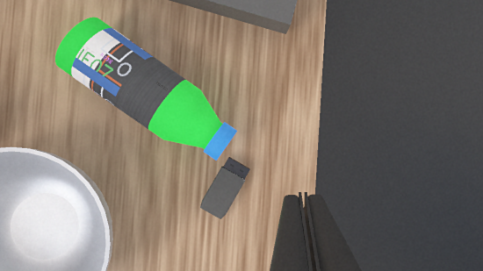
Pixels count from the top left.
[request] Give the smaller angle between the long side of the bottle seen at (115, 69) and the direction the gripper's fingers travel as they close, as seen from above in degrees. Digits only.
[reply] 37
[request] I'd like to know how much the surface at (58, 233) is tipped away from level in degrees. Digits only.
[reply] 0
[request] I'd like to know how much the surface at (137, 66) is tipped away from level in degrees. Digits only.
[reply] 31
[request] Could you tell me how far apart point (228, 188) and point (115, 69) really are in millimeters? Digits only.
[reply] 135
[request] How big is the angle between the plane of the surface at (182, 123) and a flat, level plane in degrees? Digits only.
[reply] 24
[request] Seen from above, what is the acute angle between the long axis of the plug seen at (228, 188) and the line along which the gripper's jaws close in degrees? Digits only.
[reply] 58
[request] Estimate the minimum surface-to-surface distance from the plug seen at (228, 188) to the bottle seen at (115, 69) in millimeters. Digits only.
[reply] 9
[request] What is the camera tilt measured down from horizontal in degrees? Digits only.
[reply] 86
